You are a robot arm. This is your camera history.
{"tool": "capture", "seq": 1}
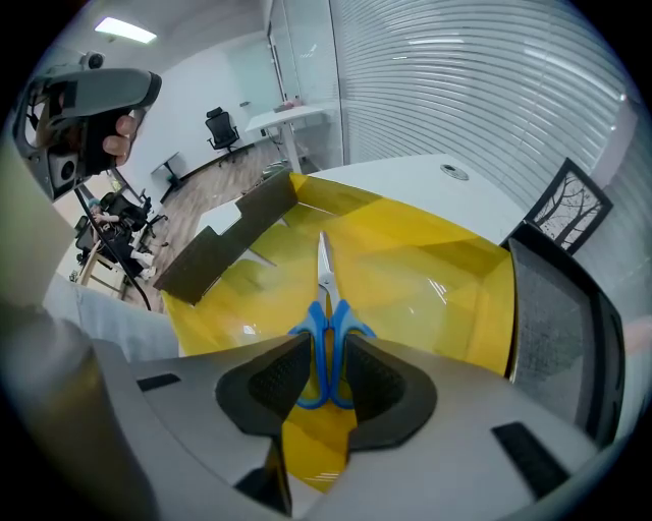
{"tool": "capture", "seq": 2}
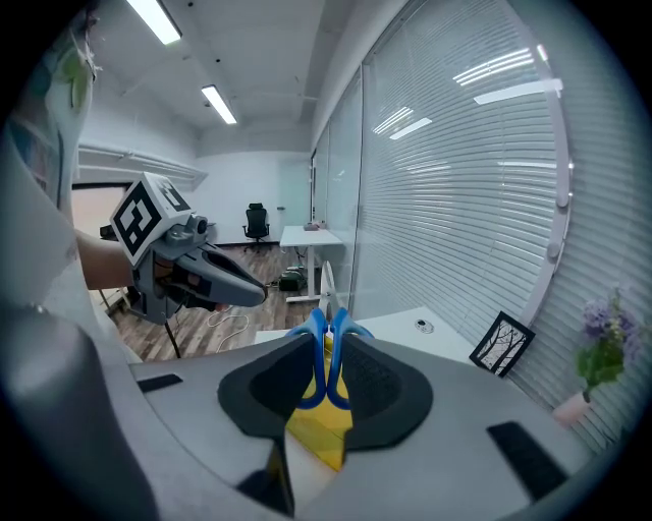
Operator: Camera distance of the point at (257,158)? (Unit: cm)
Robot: approx. 327.3 cm
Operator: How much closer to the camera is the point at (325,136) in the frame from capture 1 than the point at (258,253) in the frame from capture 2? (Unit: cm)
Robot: 235.3 cm
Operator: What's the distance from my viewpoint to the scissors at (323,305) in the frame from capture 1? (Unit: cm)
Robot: approx. 12.9 cm
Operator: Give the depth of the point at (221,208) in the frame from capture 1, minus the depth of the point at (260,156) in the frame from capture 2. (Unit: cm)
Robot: -303.3 cm
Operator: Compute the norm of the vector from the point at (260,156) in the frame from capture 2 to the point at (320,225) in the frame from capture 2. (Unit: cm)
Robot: approx. 283.9 cm
